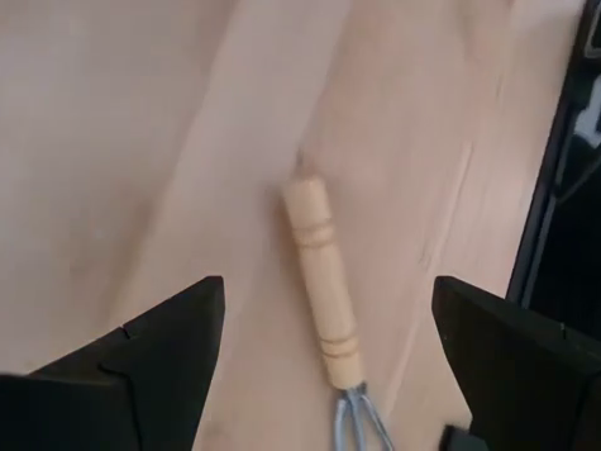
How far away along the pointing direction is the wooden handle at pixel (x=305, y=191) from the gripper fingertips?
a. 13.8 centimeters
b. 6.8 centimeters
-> b
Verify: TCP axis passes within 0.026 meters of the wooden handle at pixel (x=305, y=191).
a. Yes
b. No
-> a
